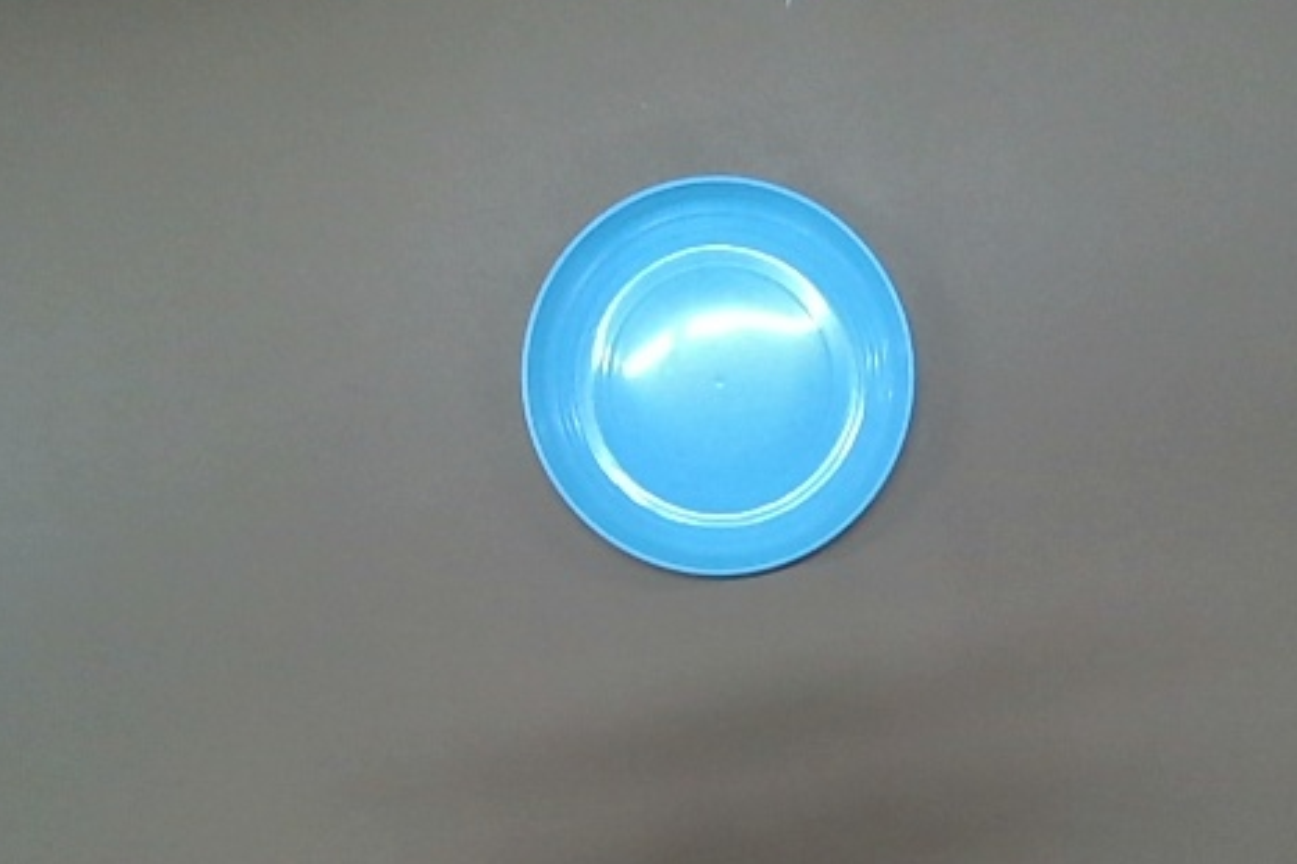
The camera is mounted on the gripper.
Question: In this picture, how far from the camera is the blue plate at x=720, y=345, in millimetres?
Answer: 555 millimetres

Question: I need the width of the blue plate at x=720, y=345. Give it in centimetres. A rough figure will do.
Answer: 20 centimetres

